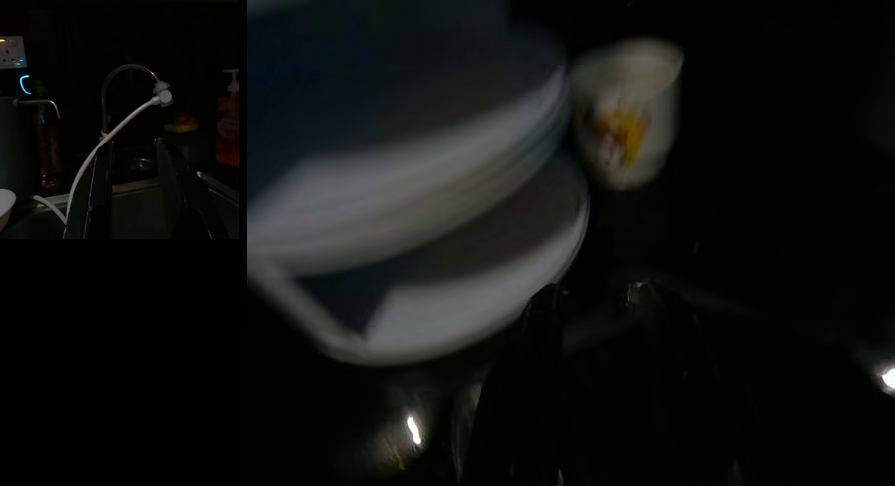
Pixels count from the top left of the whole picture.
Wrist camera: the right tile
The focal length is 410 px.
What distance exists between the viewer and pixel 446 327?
250 mm

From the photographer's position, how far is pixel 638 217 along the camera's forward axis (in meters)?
0.32

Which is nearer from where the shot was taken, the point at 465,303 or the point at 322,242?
the point at 322,242

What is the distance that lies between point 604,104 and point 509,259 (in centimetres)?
14.4

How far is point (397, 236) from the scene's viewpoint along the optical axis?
182 millimetres

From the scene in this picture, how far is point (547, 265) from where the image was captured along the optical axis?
271 mm

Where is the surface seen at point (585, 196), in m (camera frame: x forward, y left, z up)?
(0.311, -0.008, 0.035)

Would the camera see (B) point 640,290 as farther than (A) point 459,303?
No

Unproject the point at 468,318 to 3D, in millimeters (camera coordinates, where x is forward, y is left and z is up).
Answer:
(252, 65, -46)

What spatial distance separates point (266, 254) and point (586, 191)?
0.20 meters

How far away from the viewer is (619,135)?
329mm

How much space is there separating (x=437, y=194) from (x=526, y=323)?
0.403 feet

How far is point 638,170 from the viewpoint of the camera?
33.9cm

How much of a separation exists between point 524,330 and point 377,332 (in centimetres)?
20.3

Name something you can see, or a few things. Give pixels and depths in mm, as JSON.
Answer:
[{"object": "small cup", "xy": [626, 112], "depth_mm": 316}]

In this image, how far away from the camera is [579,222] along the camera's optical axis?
11.56 inches

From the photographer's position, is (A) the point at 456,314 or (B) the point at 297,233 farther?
(A) the point at 456,314

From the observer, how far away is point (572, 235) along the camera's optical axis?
0.29 meters
